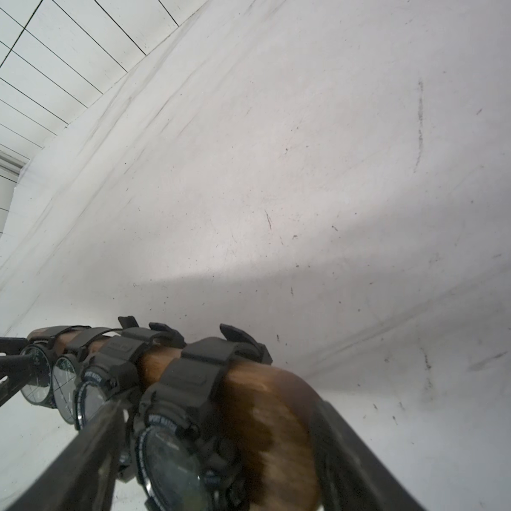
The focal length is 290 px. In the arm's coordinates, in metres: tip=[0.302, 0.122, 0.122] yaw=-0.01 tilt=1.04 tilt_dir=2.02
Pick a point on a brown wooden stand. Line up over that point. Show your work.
Brown wooden stand: at (265, 401)
Going straight down, the gripper lands at: (247, 415)
Offset right in the image ≈ 0.008 m
Offset up in the image ≈ 0.005 m
Image right, in the arm's axes = (cos(yaw), sin(yaw)) = (cos(-0.01), sin(-0.01)) = (1.000, -0.010)
Image up, in the arm's axes = (-sin(yaw), cos(yaw)) = (0.010, 1.000)
Move = offset right × image right + offset up × image up = 0.008 × (1.000, -0.010) + 0.005 × (0.010, 1.000) = (0.008, 0.005) m
Target = tip + move = (0.302, 0.122) + (0.008, 0.005) = (0.310, 0.127) m
Length of the move = √(0.008² + 0.005²) = 0.009 m
Lined up already (within 0.02 m)? 0.009 < 0.02, so yes
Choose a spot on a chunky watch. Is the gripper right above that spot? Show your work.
Chunky watch: at (109, 373)
Going straight down, the gripper lands at: (247, 415)
Offset right in the image ≈ -0.067 m
Offset up in the image ≈ 0.015 m
Image right, in the arm's axes = (cos(yaw), sin(yaw)) = (cos(-0.01), sin(-0.01)) = (1.000, -0.010)
Image up, in the arm's axes = (-sin(yaw), cos(yaw)) = (0.010, 1.000)
Move = offset right × image right + offset up × image up = -0.067 × (1.000, -0.010) + 0.015 × (0.010, 1.000) = (-0.067, 0.016) m
Target = tip + move = (0.302, 0.122) + (-0.067, 0.016) = (0.235, 0.138) m
Length of the move = √((-0.067)² + 0.016²) = 0.069 m
Lined up (within 0.02 m)? 0.069 ≥ 0.02, so no
